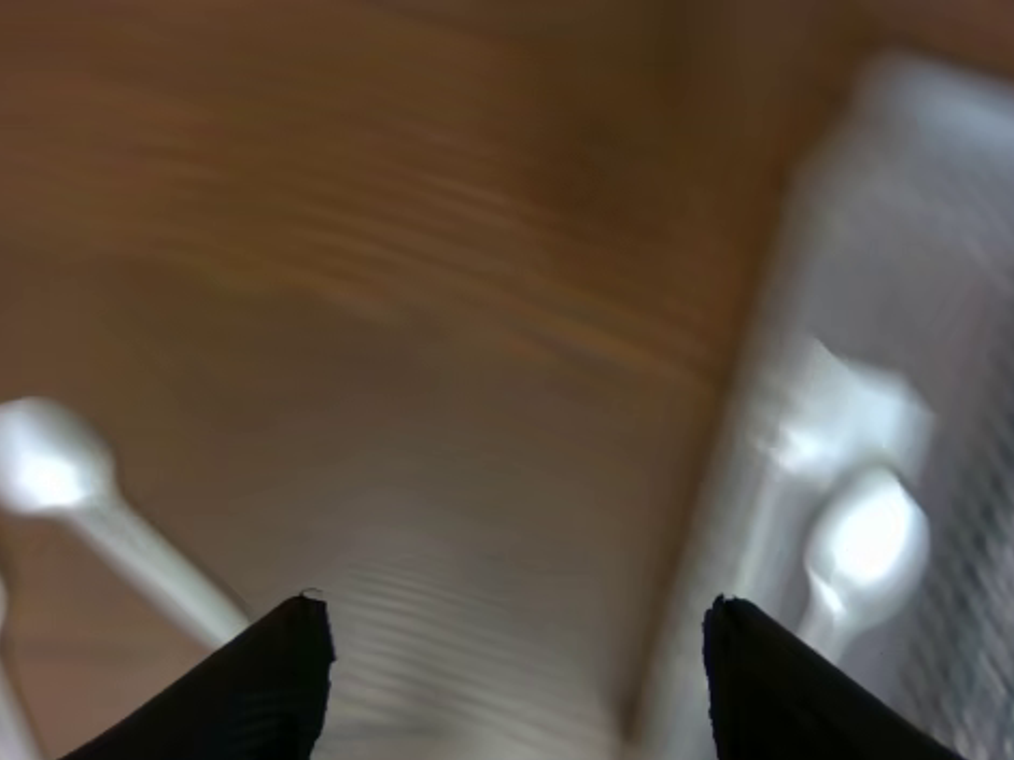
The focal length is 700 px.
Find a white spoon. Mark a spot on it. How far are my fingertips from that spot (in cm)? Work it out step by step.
Where the fingertips would meet: pixel (503, 635), depth ≈ 9.5 cm
White spoon: pixel (870, 539), depth ≈ 32.9 cm
Ahead = object depth − fingertip depth = 32.9 − 9.5 = 23.4 cm
Right of the fingertips ≈ 17.1 cm
Down from the fingertips ≈ 3.8 cm
Distance = √(ahead² + right² + down²) = √(23.4² + 17.1² + 3.8²) = 29.2 cm
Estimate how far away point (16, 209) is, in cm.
32.8
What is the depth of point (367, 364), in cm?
32.9
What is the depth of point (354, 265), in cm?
32.9
